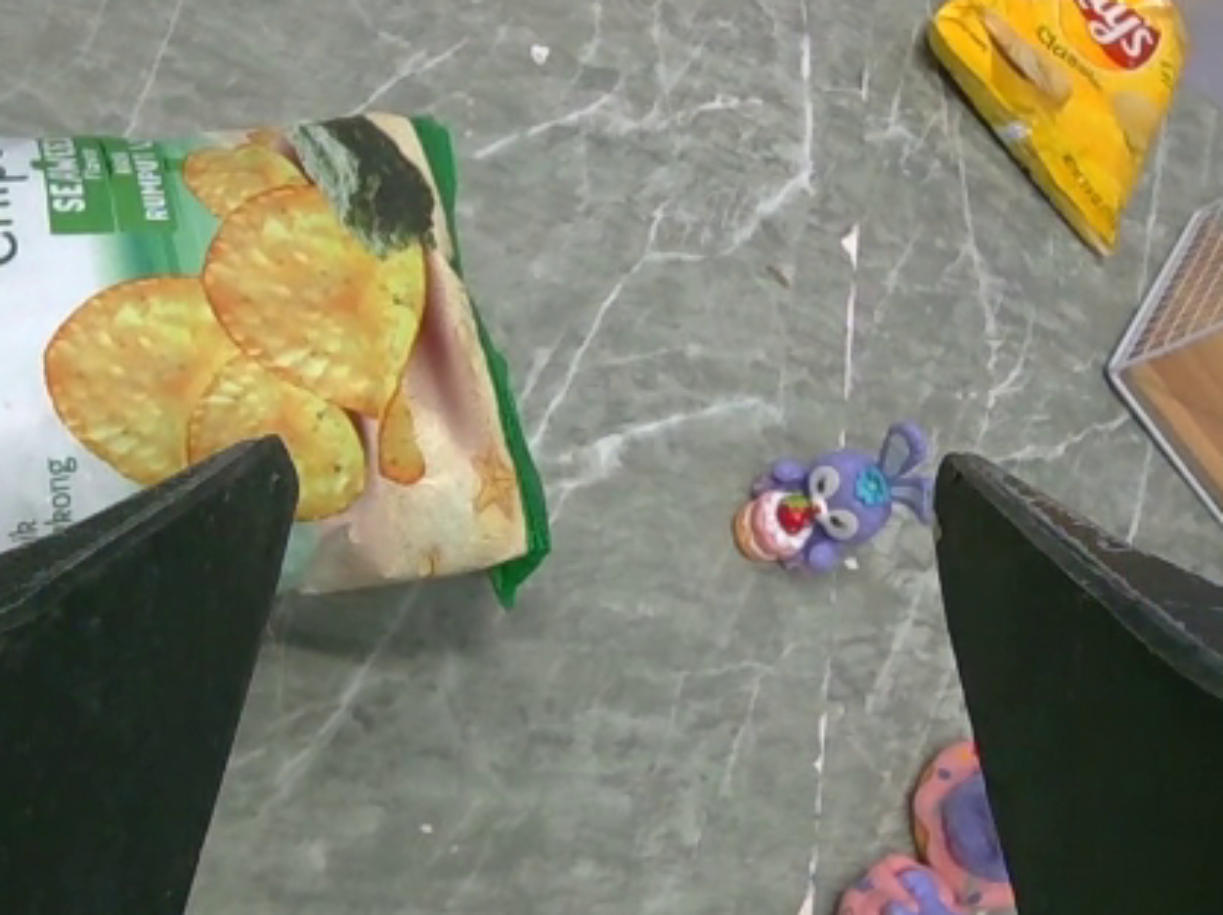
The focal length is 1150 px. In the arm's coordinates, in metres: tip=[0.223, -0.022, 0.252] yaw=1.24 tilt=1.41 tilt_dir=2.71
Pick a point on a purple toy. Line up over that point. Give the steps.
Purple toy: at (831, 500)
Where the gripper would land: (192, 731)
Error right in the picture ≈ 0.207 m
Error up in the picture ≈ 0.100 m
Picture right, in the arm's axes = (cos(yaw), sin(yaw)) = (cos(1.24), sin(1.24)) = (0.325, 0.946)
Picture up, in the arm's axes = (-sin(yaw), cos(yaw)) = (-0.946, 0.325)
Move = error right · picture right + error up · picture up = 0.207 · (0.325, 0.946) + 0.100 · (-0.946, 0.325) = (-0.027, 0.228) m
New position = tip + move = (0.223, -0.022) + (-0.027, 0.228) = (0.196, 0.206) m
Distance to move = √((-0.027)² + 0.228²) = 0.230 m
Lined up before moving (within 0.02 m)? 0.230 ≥ 0.02, so no
